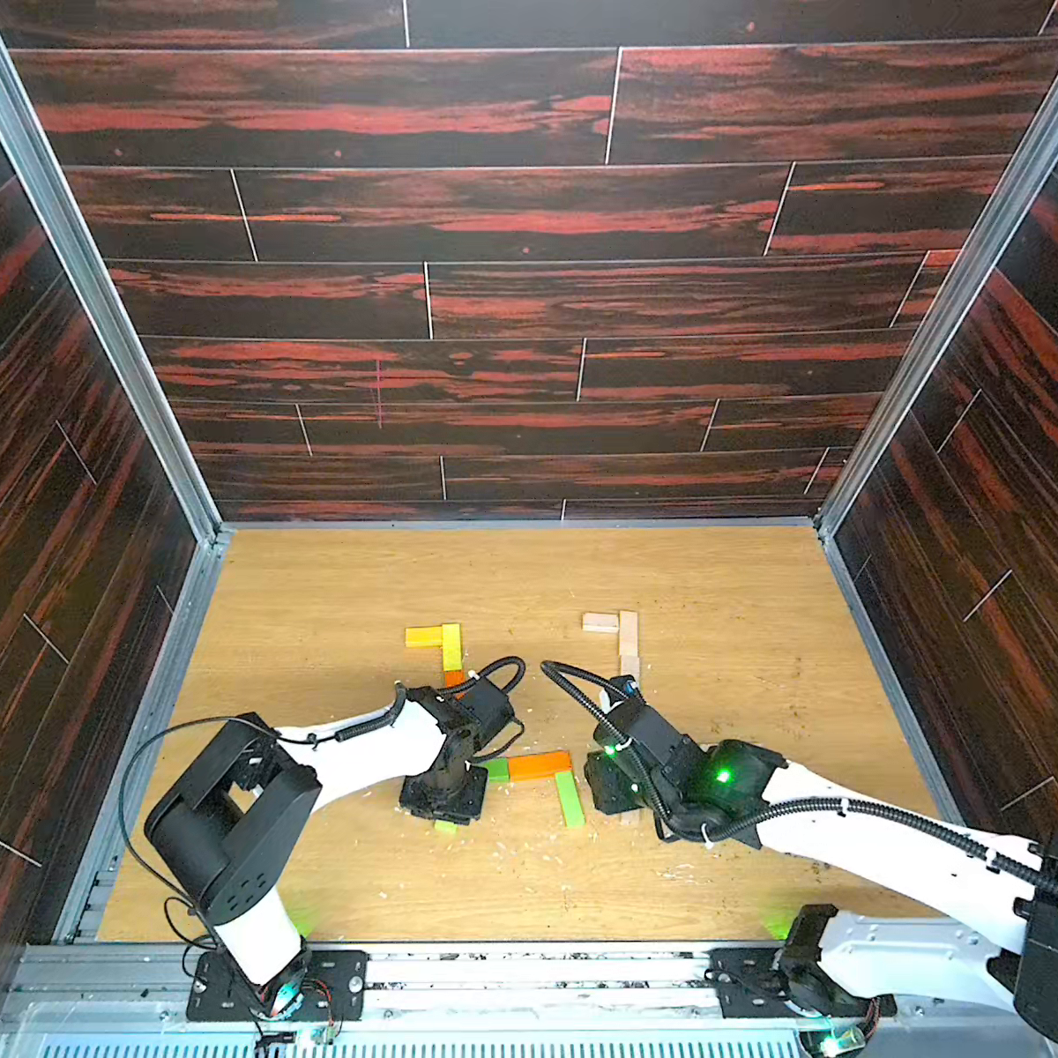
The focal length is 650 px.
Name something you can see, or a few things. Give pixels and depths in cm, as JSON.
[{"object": "orange block", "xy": [547, 763], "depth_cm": 90.2}, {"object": "yellow block", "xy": [450, 661], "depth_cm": 101.8}, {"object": "short yellow block", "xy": [416, 638], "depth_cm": 104.0}, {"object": "aluminium front rail", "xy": [81, 999], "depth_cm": 74.1}]
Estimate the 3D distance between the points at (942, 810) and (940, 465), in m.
0.494
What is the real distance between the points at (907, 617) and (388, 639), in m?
0.829
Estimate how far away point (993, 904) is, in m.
0.427
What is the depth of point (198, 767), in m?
0.484
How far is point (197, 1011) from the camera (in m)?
0.732
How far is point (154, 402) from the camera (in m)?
1.014
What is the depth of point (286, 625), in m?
1.071
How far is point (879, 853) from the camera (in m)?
0.475
